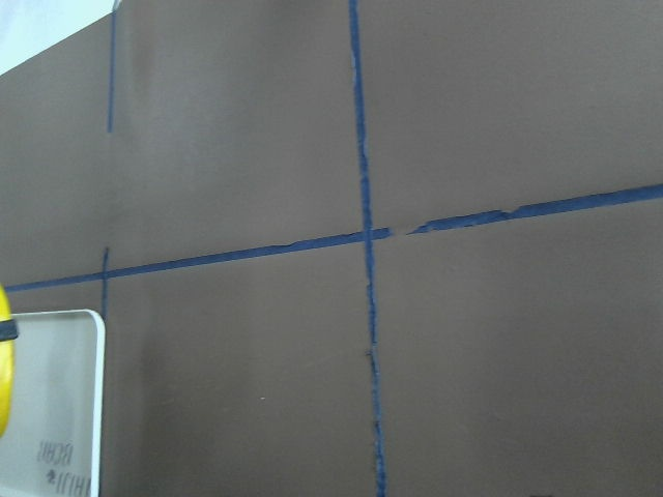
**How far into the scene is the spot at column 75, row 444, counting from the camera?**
0.647m

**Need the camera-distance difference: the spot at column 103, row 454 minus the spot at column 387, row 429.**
0.186m

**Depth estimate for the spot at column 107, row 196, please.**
0.677m

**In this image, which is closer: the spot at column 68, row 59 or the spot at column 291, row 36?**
The spot at column 291, row 36

